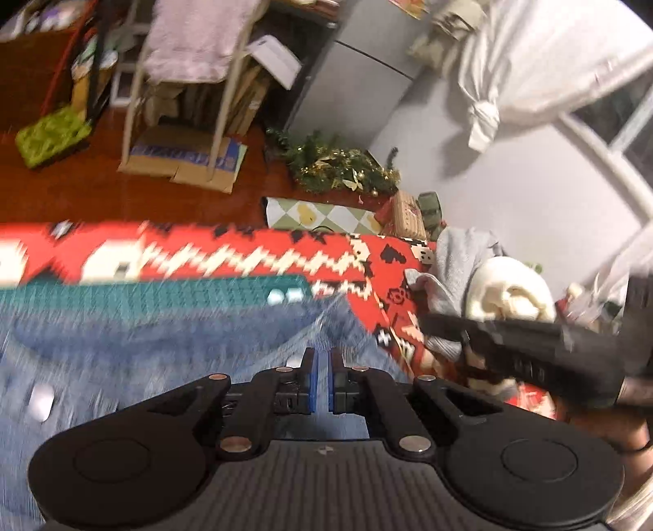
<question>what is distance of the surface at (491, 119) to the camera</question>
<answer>0.97 m</answer>
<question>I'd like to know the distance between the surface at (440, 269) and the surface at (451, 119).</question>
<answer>1.28 m</answer>
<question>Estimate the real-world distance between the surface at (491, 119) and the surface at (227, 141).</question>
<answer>1.15 m</answer>
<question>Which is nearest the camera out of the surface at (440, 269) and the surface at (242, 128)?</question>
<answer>the surface at (440, 269)</answer>
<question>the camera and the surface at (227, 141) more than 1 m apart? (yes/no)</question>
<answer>yes</answer>
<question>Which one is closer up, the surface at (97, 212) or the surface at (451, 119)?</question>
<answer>the surface at (97, 212)</answer>
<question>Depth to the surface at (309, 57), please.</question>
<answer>1.11 m</answer>
